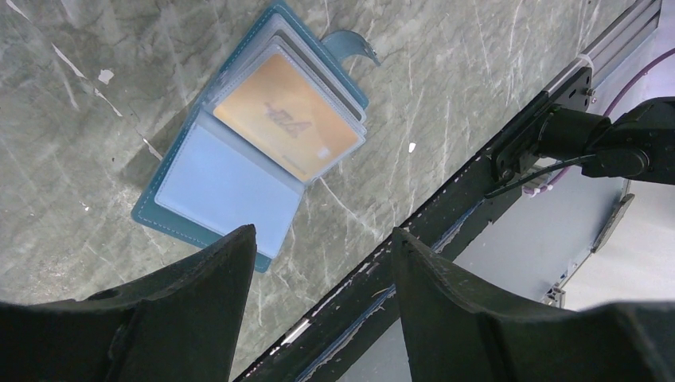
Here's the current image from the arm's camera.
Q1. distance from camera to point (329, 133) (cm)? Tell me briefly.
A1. The estimated depth of point (329, 133) from the camera is 23.6 cm.

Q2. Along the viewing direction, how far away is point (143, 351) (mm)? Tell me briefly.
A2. Relative to the camera, point (143, 351) sits at a depth of 64 mm.

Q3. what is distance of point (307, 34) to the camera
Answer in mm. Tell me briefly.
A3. The distance between the lens and point (307, 34) is 222 mm.

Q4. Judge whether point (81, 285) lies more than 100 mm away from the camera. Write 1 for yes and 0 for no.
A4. 1

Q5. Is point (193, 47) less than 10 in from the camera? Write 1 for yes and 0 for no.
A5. 1

